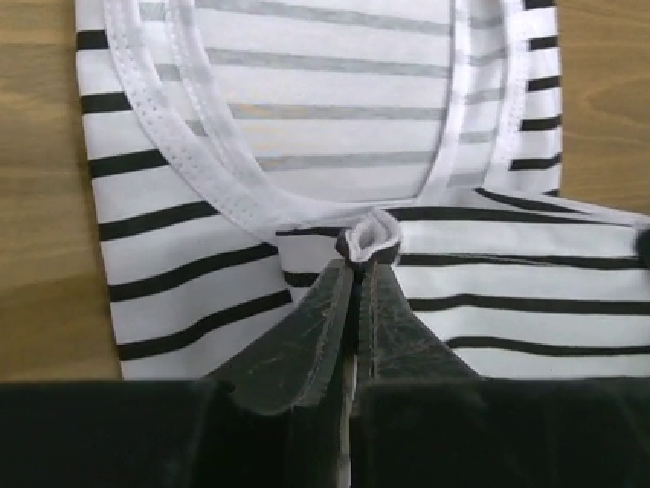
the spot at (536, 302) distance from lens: 23.4 cm.
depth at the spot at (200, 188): 19.5 cm.
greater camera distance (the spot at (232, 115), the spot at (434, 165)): The spot at (434, 165).
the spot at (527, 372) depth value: 23.8 cm.
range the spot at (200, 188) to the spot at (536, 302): 13.7 cm.
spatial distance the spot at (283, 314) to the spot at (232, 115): 7.1 cm.
